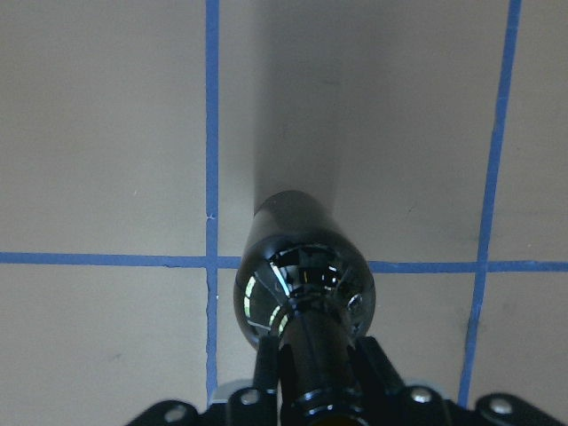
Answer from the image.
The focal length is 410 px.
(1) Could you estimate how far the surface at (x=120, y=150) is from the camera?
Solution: 13.2 inches
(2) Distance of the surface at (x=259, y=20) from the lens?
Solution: 12.6 inches
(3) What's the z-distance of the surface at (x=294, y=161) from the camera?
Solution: 13.5 inches
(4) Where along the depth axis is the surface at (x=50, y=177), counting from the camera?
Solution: 13.2 inches
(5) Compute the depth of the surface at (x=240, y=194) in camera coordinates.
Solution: 13.7 inches
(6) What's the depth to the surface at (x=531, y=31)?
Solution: 13.1 inches
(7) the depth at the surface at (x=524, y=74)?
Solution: 13.4 inches
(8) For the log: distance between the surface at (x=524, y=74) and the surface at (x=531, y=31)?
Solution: 1.3 inches
